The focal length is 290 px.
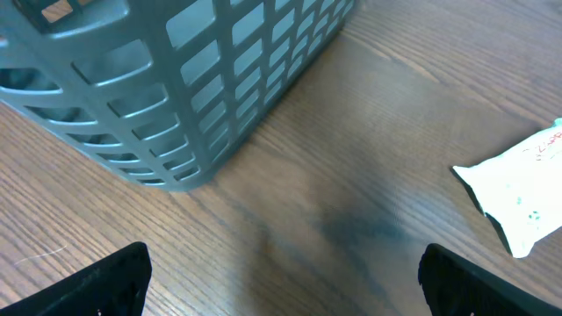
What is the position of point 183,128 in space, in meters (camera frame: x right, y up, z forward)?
(-0.055, 0.016, 0.156)

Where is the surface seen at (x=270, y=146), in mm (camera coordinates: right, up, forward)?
(-12, 12, 278)

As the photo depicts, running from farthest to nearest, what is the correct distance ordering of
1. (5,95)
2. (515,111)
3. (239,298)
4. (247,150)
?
1. (515,111)
2. (247,150)
3. (239,298)
4. (5,95)

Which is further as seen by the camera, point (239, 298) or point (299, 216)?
point (299, 216)

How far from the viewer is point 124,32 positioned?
9.3 centimetres

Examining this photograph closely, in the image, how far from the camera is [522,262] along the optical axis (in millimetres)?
233

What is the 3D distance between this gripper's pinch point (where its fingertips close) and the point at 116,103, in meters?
0.10

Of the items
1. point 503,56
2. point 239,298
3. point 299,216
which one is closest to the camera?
point 239,298

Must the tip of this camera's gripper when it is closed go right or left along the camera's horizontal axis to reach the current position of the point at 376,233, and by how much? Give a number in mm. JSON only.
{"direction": "right", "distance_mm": 80}

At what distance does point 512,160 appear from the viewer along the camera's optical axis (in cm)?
25.0

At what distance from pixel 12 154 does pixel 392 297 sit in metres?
0.36

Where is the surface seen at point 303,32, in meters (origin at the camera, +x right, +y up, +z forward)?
(0.016, 0.101, 0.227)

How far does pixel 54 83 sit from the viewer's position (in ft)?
0.34

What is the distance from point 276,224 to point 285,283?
1.85 inches

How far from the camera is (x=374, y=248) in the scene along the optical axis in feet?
0.77

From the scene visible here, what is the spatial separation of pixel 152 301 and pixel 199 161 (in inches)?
4.49

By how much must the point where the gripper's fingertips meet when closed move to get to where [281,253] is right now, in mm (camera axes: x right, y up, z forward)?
(0, -43, 136)

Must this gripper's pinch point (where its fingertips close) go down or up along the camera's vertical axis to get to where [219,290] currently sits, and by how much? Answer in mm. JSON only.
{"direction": "down", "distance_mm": 67}

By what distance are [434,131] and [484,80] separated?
10.6 centimetres

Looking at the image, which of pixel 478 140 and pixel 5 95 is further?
pixel 478 140

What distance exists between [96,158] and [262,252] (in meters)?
0.14

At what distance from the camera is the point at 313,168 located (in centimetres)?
26.8

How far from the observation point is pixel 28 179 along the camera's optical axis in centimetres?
25.4

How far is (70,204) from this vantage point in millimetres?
245

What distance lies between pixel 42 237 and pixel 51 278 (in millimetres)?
36

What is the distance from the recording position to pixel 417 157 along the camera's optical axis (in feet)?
0.91
